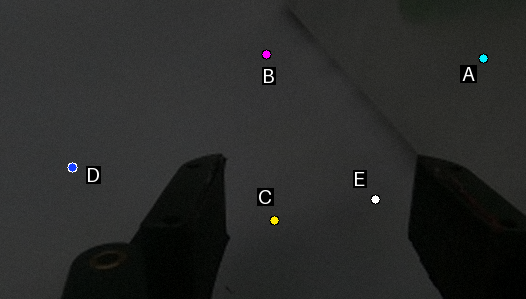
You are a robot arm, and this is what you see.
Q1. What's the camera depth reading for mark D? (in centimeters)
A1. 17.5 centimetres

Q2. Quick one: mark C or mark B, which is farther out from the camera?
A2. mark B

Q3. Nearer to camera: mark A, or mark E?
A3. mark A

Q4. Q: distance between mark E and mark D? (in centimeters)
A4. 12.6 centimetres

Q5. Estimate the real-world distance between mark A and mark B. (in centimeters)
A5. 11.6 centimetres

